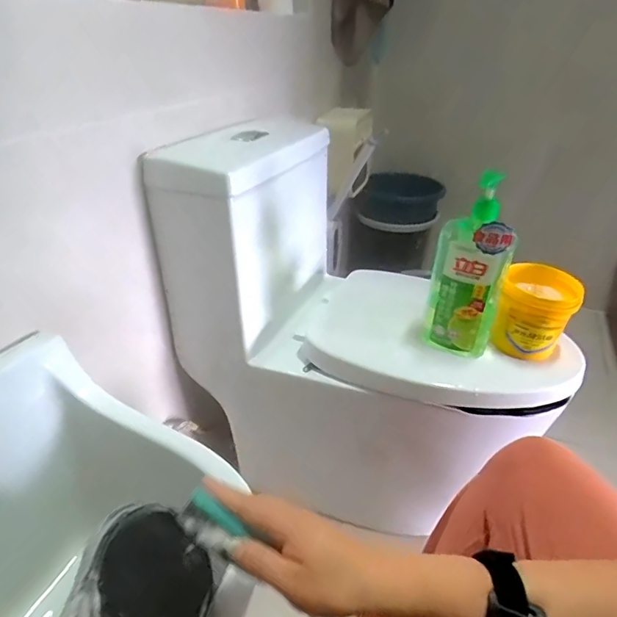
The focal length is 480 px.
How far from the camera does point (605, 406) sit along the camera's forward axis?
152.8 cm

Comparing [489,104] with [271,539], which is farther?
[489,104]

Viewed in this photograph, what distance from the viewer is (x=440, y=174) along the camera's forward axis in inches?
68.09

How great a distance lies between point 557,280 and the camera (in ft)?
2.62

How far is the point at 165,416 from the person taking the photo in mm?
944

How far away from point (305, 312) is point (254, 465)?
0.34 meters

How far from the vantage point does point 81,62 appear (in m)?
0.76

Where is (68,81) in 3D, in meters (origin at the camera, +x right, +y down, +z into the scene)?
(-0.374, -0.353, 0.750)

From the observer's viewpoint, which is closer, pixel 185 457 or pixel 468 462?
pixel 185 457

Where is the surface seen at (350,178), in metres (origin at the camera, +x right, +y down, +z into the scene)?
(0.118, -0.364, 1.344)

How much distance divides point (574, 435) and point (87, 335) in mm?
1522

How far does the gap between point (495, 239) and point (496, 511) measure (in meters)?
0.36

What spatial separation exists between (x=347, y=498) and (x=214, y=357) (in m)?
0.42

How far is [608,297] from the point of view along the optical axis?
1.66 m

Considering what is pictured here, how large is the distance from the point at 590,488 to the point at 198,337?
0.66 metres

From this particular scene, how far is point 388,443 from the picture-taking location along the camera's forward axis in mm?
955

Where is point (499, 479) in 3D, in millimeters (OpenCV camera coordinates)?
(240, 215, 606)

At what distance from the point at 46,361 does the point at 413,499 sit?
73.9 centimetres

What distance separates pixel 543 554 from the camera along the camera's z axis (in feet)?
1.87

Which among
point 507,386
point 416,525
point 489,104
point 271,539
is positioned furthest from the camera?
point 489,104

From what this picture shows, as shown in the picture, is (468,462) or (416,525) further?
(416,525)

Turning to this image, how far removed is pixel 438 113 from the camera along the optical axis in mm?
1363

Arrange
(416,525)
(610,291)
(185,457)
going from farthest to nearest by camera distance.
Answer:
(610,291) > (416,525) > (185,457)
